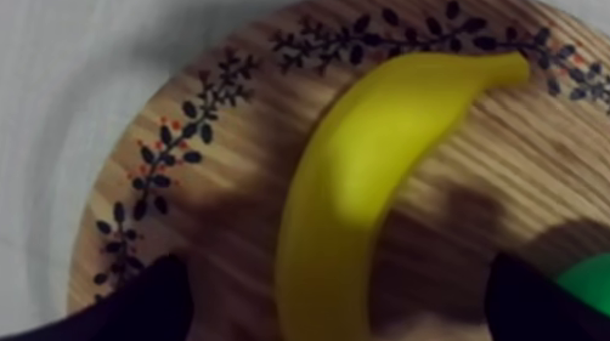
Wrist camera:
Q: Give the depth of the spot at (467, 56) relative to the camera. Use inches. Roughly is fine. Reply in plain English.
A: The camera sees the spot at (467, 56) at a depth of 6 inches.
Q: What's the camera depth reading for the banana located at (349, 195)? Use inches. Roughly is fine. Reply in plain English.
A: The depth at the banana located at (349, 195) is 5 inches.
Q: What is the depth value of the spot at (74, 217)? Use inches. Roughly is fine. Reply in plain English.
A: In camera coordinates, the spot at (74, 217) has a depth of 8 inches.
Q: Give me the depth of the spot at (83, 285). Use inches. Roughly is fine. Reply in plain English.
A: The spot at (83, 285) lies at roughly 7 inches from the camera.
